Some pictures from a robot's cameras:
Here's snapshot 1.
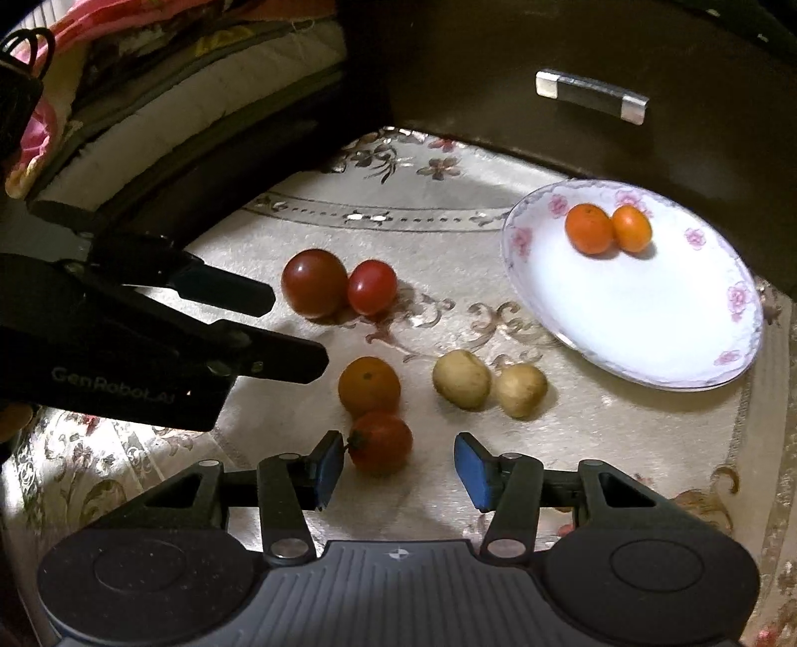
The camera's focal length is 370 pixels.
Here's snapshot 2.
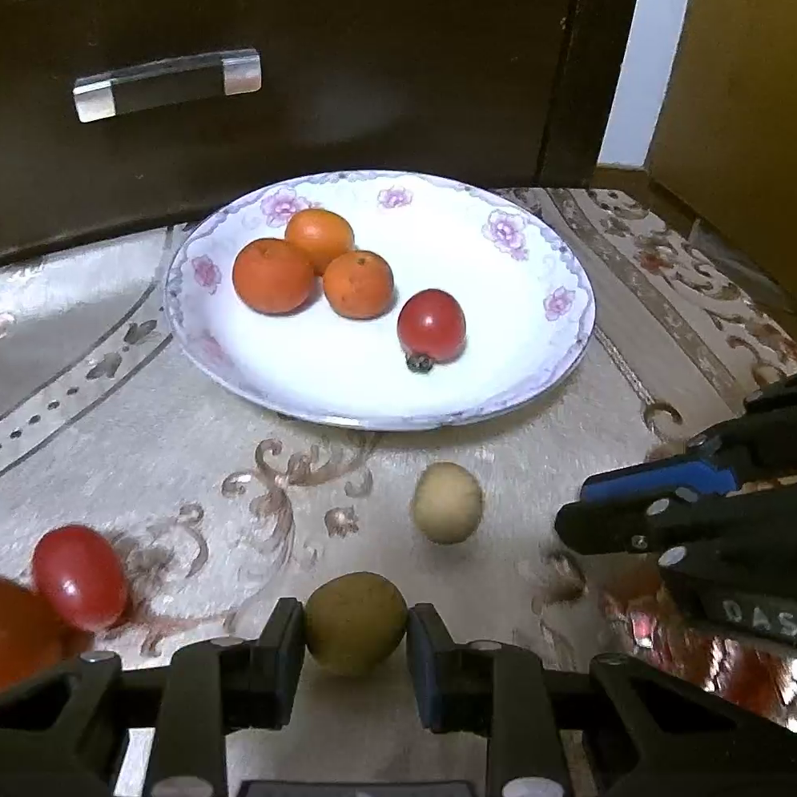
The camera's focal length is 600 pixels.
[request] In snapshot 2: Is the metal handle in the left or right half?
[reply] Left
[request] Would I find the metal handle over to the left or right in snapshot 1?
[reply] Right
